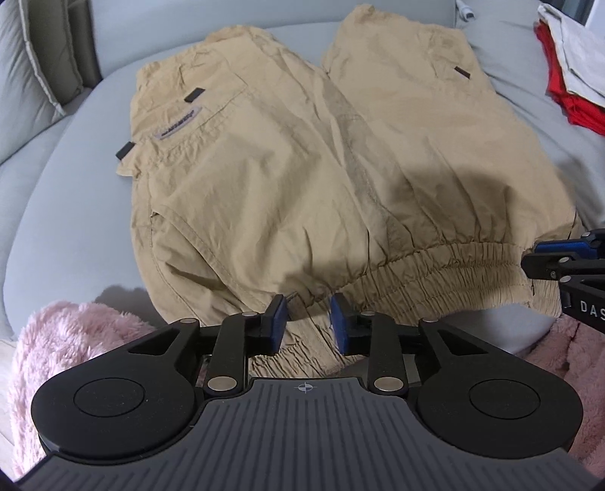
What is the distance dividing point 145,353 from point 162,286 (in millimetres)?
105

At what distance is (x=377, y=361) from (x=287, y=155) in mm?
174

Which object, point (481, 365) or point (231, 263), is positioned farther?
point (231, 263)

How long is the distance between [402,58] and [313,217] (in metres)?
0.30

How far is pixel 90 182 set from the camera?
270 mm

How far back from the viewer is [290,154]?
8.32 inches

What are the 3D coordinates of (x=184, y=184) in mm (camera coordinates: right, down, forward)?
(-98, -40, 204)

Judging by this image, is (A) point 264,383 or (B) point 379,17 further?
(B) point 379,17

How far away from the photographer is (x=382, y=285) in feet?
0.53

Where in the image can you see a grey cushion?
(34, 60)

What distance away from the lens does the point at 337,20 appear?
1.517 feet

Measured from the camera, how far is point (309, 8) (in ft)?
1.46

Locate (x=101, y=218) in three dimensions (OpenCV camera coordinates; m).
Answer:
(-0.218, -0.017, 0.238)

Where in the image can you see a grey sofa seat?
(57, 181)

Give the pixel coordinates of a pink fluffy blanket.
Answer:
[76,340]

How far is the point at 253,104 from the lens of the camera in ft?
0.92

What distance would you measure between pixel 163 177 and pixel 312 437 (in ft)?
0.79

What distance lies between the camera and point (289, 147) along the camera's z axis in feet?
0.71

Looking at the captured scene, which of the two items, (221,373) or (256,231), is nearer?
(221,373)

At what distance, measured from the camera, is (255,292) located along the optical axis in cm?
16.9
